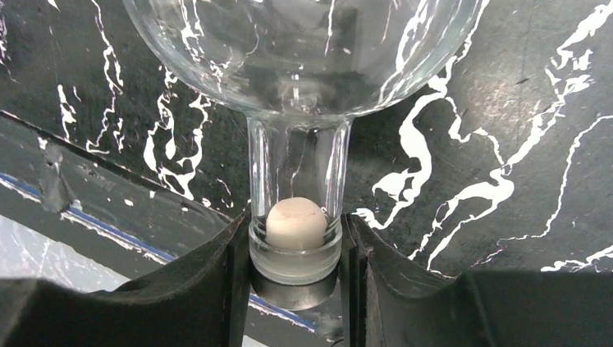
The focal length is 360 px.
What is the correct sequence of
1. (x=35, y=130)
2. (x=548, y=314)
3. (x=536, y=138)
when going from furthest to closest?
(x=35, y=130), (x=536, y=138), (x=548, y=314)

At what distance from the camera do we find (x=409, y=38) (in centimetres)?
9.8

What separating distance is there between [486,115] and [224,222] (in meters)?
0.18

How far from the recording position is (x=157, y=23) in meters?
0.10

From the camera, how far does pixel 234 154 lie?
21.6cm

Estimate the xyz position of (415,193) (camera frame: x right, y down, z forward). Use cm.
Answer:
(5.9, 1.1, 19.0)

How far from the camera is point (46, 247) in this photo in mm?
349

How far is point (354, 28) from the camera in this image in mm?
93

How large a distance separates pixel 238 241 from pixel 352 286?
0.04 metres

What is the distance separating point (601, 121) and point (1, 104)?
1.185 ft

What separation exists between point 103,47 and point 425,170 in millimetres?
191

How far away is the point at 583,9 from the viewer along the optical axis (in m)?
0.13

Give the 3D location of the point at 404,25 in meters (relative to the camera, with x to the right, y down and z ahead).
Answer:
(0.026, -0.040, 0.096)

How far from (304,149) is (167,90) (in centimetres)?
12.7

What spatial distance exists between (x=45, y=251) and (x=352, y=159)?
33.8 cm

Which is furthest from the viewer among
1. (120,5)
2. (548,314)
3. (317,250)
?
(120,5)

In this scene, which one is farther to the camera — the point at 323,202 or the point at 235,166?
the point at 235,166

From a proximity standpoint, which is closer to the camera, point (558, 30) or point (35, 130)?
point (558, 30)

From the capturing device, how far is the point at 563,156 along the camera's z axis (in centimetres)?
15.6

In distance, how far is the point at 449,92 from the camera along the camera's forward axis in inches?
6.22

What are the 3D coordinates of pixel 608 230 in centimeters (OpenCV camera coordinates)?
(14.8, 2.8, 16.7)

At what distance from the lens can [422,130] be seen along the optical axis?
0.561ft

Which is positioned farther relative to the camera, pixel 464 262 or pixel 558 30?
pixel 464 262
